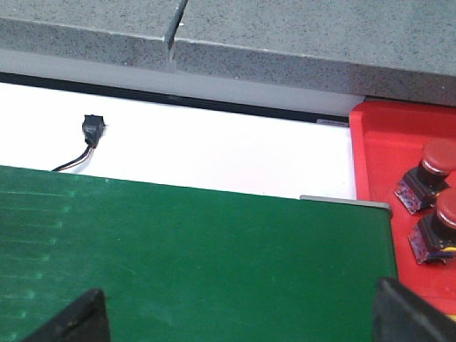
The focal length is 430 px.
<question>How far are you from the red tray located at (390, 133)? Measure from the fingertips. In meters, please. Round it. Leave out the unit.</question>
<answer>0.45</answer>
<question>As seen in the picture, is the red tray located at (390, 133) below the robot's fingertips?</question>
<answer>no</answer>
